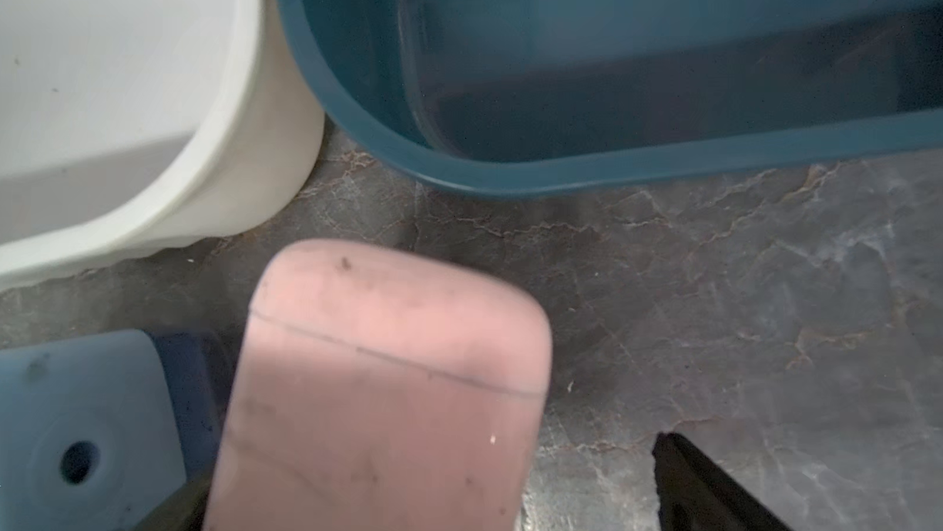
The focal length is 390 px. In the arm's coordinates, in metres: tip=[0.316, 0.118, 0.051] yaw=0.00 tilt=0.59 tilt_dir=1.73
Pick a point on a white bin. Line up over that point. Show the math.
White bin: pixel (113, 113)
Where the gripper would land: (470, 417)
Error right in the picture ~ -0.142 m
Error up in the picture ~ 0.105 m
Picture right, in the arm's axes = (cos(yaw), sin(yaw)) = (cos(0.00), sin(0.00)) = (1.000, 0.000)
Picture up, in the arm's axes = (-sin(yaw), cos(yaw)) = (0.000, 1.000)
Move = error right * picture right + error up * picture up = -0.142 * (1.000, 0.000) + 0.105 * (0.000, 1.000) = (-0.142, 0.105) m
Goal = tip + move = (0.316, 0.118) + (-0.142, 0.105) = (0.174, 0.223) m
Length of the move = sqrt((-0.142)**2 + 0.105**2) = 0.177 m
Lined up before the move (within 0.02 m)? 0.177 >= 0.02, so no
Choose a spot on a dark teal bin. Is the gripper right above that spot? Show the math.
Dark teal bin: pixel (528, 47)
Where the gripper would land: (470, 417)
Error right in the picture ~ 0.021 m
Error up in the picture ~ 0.122 m
Picture right, in the arm's axes = (cos(yaw), sin(yaw)) = (cos(0.00), sin(0.00)) = (1.000, 0.000)
Picture up, in the arm's axes = (-sin(yaw), cos(yaw)) = (0.000, 1.000)
Move = error right * picture right + error up * picture up = 0.021 * (1.000, 0.000) + 0.122 * (0.000, 1.000) = (0.021, 0.122) m
Goal = tip + move = (0.316, 0.118) + (0.021, 0.122) = (0.337, 0.240) m
Length of the move = sqrt(0.021**2 + 0.122**2) = 0.124 m
Lined up (within 0.02 m)? 0.124 >= 0.02, so no
